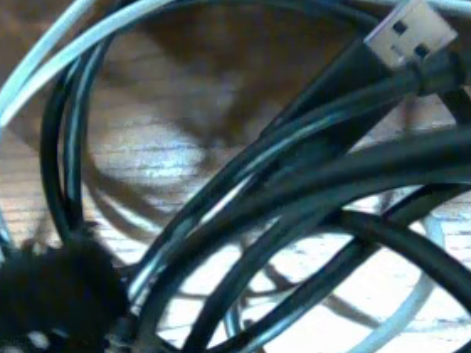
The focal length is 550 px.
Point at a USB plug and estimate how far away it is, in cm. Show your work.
Position in the image: (411, 31)
Opposite edges: (388, 15), (430, 57)
Apparent size = sqrt((430 - 388)^2 + (57 - 15)^2) = 59 px
Physical size: about 1.1 cm
Distance = focal length * physical size / apparent size = 550 * 1.1 / 59 = 10.3 cm
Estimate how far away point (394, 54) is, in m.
0.10
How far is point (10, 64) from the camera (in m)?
0.14
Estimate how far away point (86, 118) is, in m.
0.14
